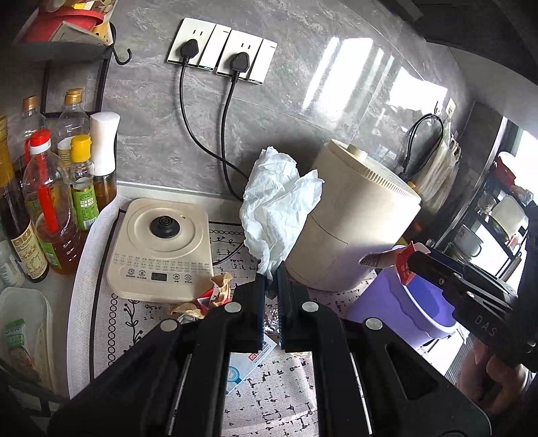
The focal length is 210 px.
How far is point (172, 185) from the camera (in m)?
0.402
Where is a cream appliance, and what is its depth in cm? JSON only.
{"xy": [161, 255], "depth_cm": 29.7}
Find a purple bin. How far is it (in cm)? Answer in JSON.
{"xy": [415, 311], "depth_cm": 19.8}
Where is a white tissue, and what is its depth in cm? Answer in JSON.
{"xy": [279, 199], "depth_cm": 13.0}
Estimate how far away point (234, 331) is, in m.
0.069
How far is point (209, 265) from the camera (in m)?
0.321
